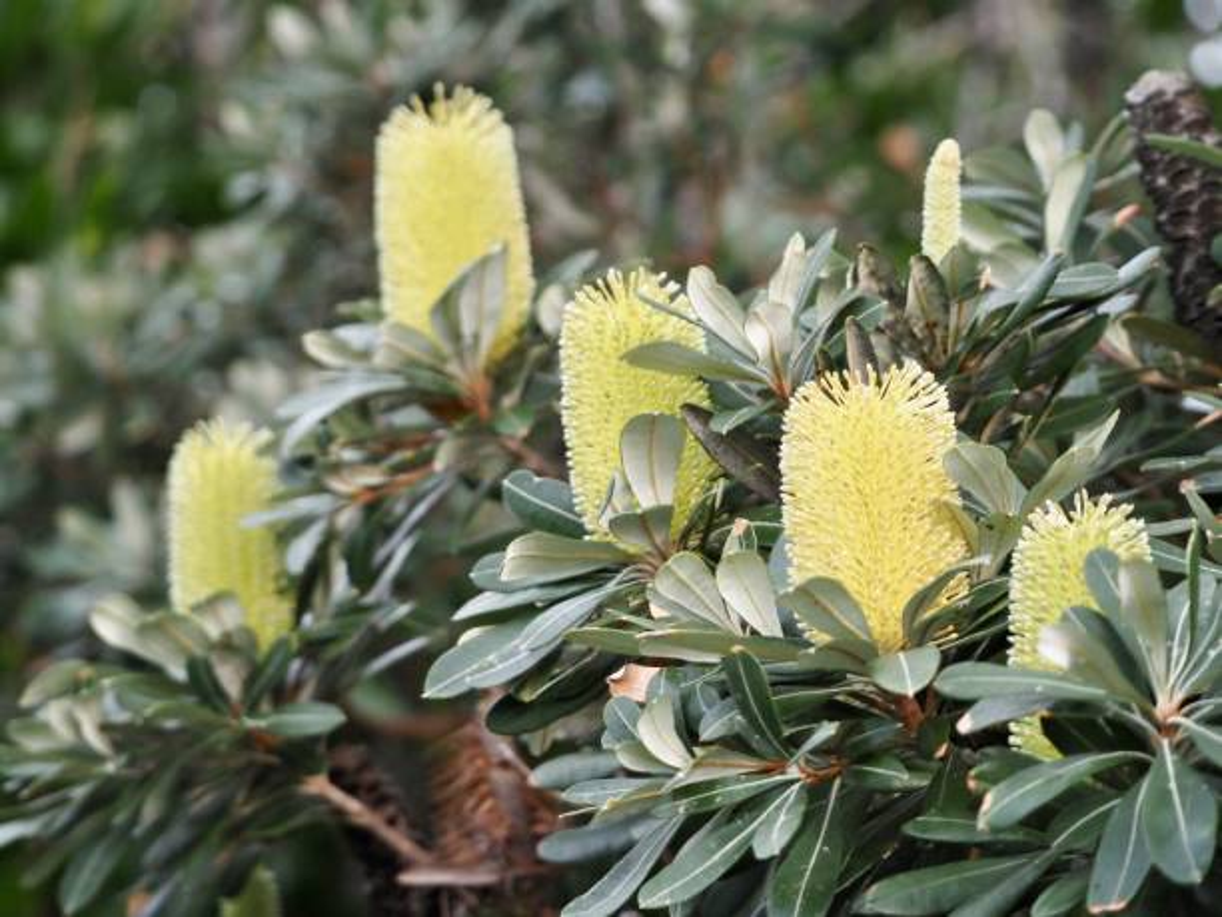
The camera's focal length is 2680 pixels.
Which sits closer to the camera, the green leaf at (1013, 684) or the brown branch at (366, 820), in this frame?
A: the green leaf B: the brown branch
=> A
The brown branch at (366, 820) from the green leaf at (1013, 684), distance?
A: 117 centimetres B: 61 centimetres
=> B
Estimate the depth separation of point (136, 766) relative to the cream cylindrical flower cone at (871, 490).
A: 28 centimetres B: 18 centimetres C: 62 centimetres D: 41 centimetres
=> D
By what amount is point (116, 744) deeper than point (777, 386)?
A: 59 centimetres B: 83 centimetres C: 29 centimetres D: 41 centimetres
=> C
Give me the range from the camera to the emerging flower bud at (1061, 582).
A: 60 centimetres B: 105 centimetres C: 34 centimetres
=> B
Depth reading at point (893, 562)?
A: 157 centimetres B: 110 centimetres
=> B
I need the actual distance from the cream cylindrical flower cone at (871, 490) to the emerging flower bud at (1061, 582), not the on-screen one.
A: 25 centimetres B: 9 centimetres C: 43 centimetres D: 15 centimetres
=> B
